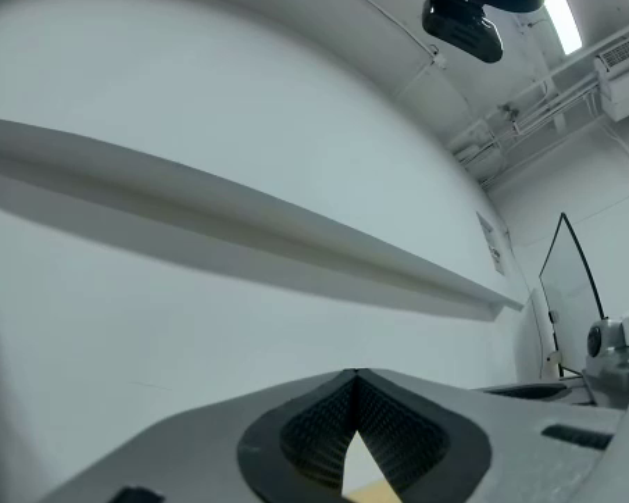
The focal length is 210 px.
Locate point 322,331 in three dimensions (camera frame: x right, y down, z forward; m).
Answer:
(0.021, 0.241, 0.606)

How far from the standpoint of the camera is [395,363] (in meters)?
0.672

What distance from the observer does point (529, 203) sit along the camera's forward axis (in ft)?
5.524

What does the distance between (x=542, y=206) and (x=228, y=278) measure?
9.874 feet

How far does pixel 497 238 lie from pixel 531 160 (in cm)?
131.8

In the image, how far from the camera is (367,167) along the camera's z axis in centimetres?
79.4

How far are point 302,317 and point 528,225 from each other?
107.54 inches

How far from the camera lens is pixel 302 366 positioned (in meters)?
0.530

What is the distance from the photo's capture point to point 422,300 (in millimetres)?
898

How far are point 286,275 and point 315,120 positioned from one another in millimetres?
605

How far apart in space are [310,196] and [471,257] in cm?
104.3

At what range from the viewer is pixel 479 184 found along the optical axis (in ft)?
7.309

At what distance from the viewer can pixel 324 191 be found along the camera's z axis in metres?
0.608

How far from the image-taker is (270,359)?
1.650 feet

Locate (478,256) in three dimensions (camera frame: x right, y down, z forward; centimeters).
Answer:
(104.7, 1.6, 109.9)

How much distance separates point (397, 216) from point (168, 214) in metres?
0.749

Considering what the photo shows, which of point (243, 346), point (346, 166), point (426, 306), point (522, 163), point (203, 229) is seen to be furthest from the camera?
point (522, 163)

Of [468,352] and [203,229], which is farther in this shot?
[468,352]

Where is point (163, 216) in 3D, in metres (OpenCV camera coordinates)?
(-0.411, -0.099, 0.523)

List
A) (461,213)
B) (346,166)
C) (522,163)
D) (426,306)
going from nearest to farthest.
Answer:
(346,166)
(426,306)
(461,213)
(522,163)

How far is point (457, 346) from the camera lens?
894 millimetres

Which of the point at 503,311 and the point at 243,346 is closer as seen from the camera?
the point at 243,346

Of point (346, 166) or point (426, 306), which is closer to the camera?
point (346, 166)
